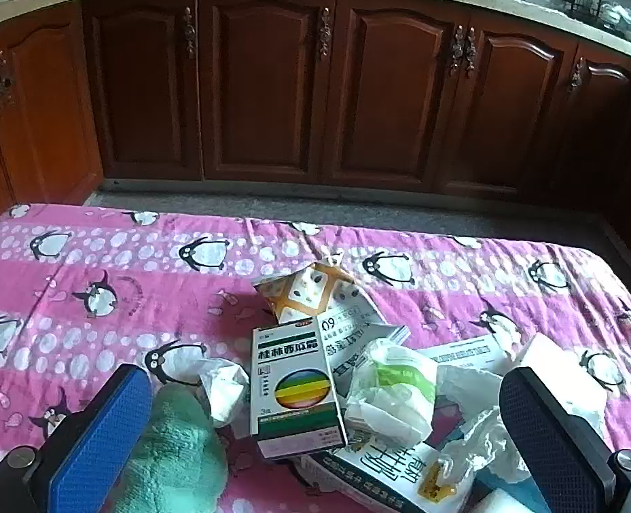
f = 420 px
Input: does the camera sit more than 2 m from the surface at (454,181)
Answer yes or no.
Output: no
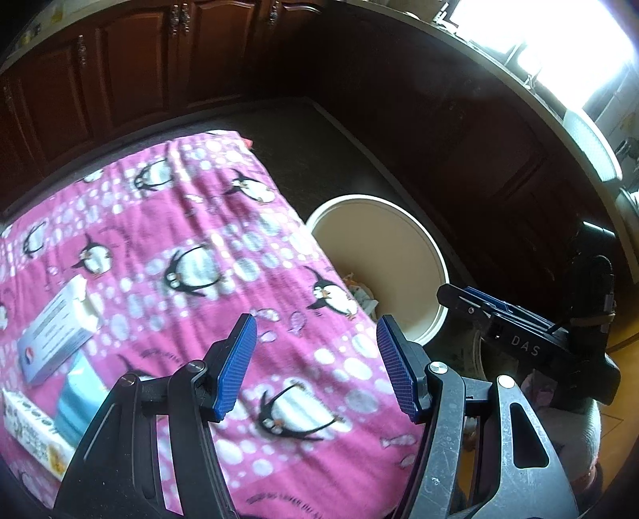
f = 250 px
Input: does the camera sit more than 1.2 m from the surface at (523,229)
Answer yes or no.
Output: no
